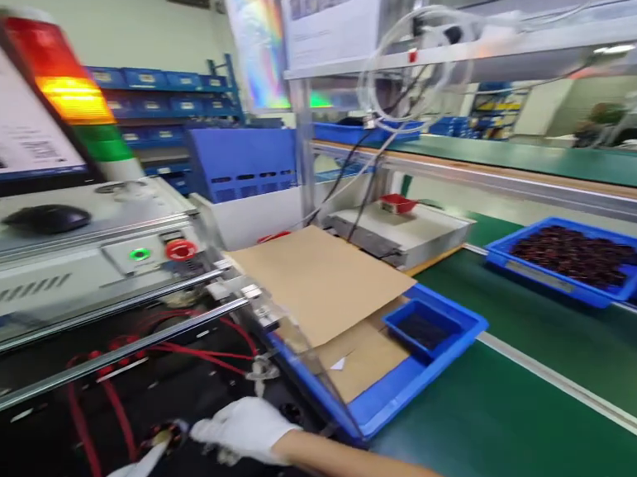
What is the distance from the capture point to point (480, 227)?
58.64 inches

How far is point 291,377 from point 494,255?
847 mm

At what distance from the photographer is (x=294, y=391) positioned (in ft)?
1.575

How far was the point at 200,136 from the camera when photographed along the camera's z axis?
718mm

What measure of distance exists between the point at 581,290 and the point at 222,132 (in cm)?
120.1

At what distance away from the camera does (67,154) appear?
0.344 metres

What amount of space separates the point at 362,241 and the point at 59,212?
778 millimetres

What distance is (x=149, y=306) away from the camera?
70.3 cm

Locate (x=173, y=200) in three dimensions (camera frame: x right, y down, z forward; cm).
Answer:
(-24.1, -8.4, 44.5)

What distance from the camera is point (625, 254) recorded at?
91.3 cm

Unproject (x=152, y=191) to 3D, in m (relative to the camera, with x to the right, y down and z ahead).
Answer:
(-0.289, -0.110, 0.469)

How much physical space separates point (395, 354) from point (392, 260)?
39.7 centimetres

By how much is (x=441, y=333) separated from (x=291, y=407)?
368mm

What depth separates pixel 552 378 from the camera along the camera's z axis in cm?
52.0

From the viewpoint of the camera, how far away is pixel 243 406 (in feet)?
1.137

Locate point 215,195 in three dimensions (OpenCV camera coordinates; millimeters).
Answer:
(-317, -176, 821)

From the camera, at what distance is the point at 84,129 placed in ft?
1.257
